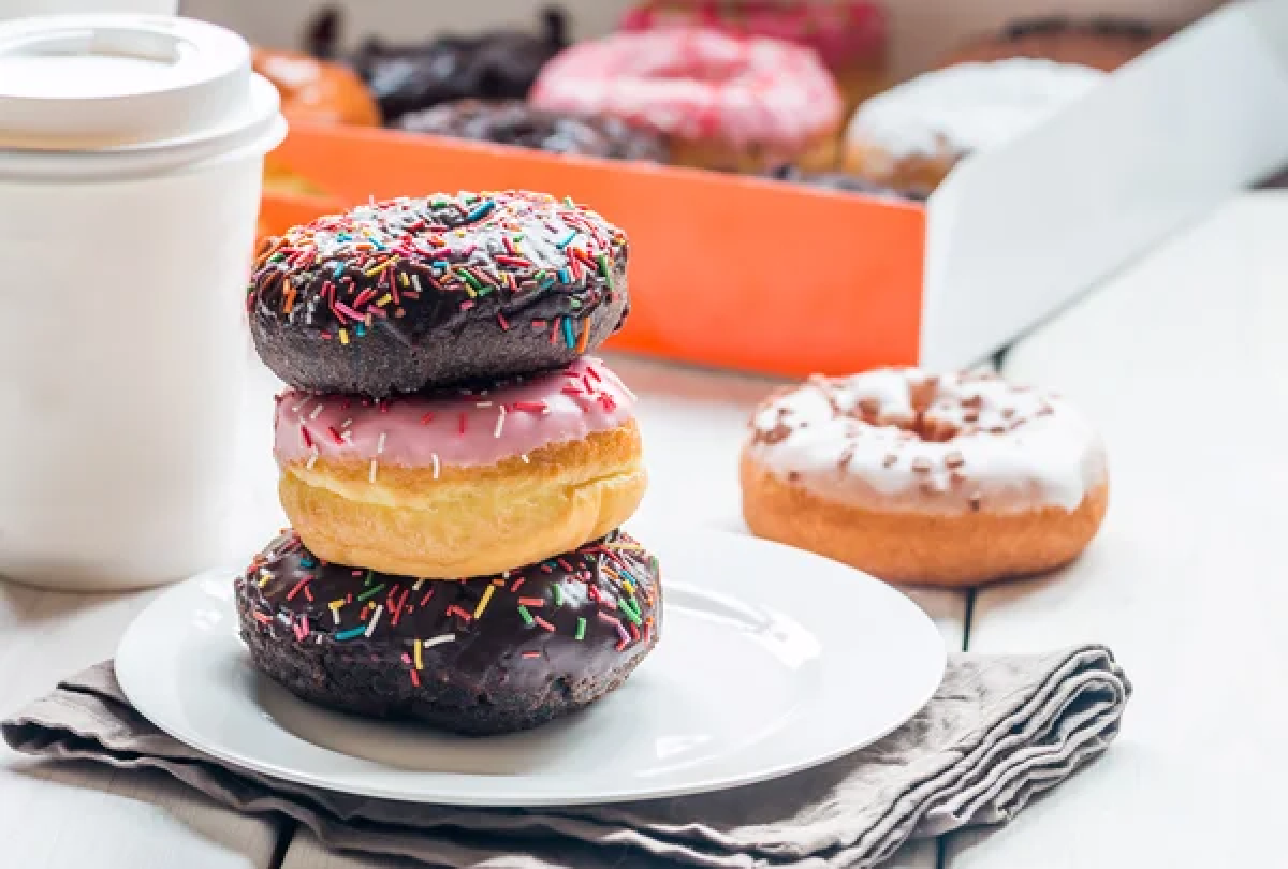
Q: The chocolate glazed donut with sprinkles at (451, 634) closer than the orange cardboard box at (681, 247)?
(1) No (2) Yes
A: (2)
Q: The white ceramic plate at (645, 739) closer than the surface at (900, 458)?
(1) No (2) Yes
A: (2)
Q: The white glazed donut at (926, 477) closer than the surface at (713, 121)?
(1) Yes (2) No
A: (1)
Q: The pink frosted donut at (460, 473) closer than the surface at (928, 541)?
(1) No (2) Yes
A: (2)
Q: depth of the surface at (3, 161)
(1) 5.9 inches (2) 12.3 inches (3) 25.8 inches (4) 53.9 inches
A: (3)
